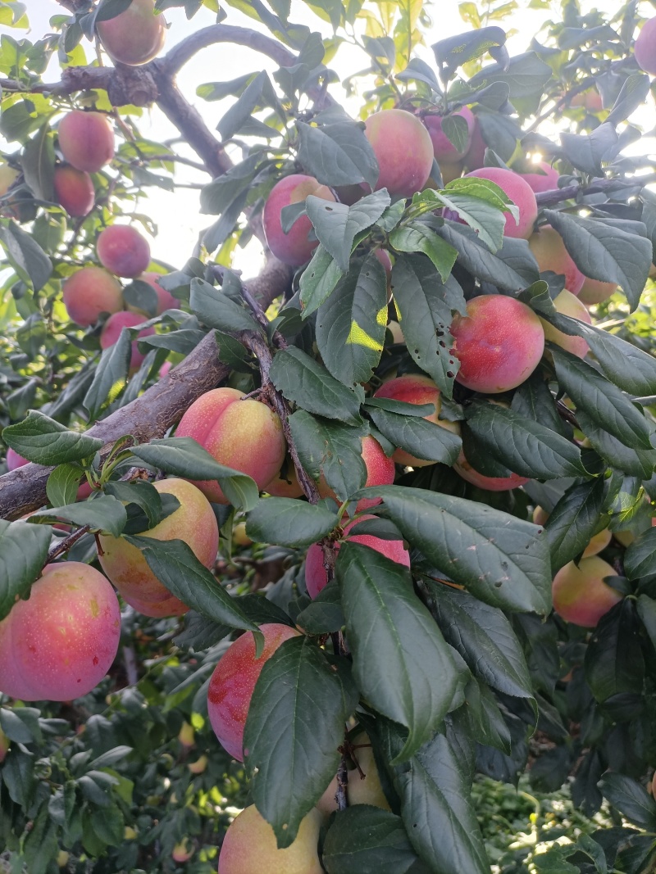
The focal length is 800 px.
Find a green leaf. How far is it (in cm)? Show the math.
Pixel: (394, 645)
Endpoints: (356, 544), (430, 738)
Apparent span = √((430 − 356)² + (738 − 544)²) = 208 px
Real span ≈ 8.0 cm
Distance = focal length × real span ÷ apparent span = 800 × 8.0 ÷ 208 = 30.8 cm
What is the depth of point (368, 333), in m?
0.413
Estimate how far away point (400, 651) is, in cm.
30.6
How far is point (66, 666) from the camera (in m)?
0.371
